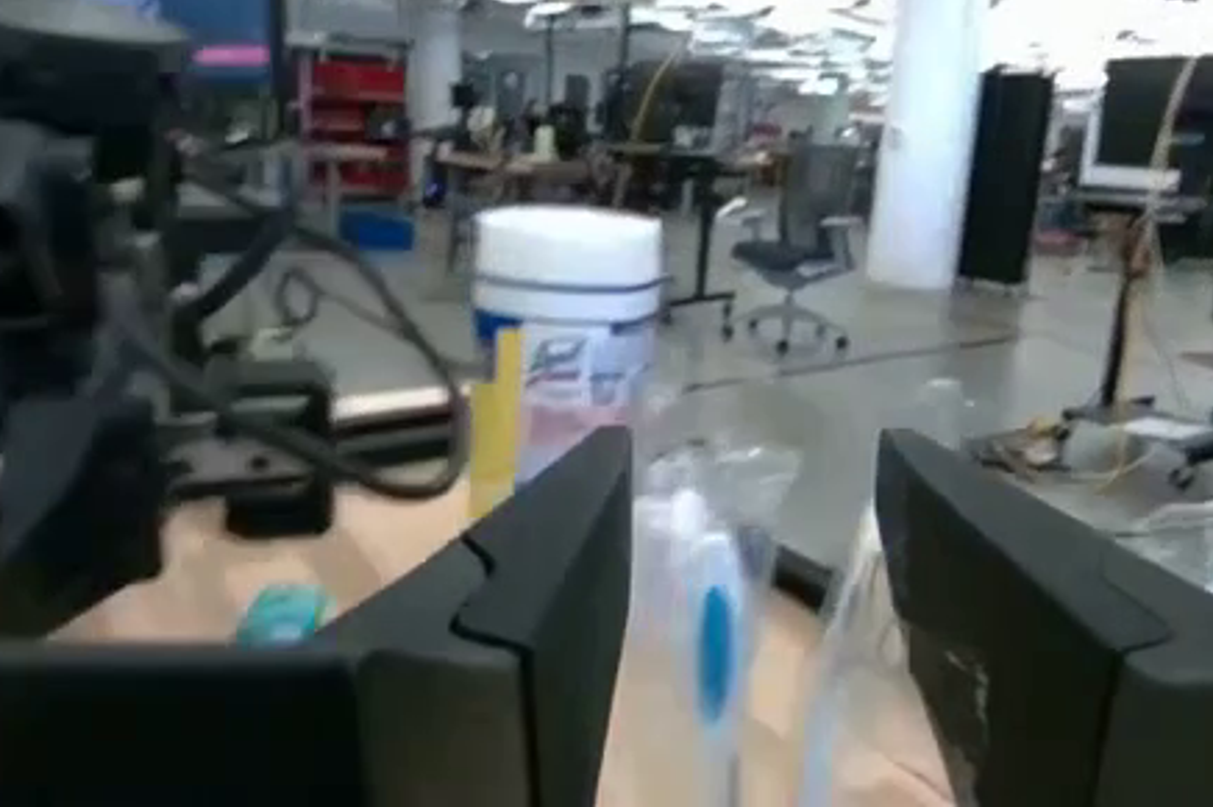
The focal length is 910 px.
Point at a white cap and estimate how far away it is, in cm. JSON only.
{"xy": [555, 246], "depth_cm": 49.0}
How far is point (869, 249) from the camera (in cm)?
601.8
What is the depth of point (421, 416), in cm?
75.4
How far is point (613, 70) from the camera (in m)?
6.032
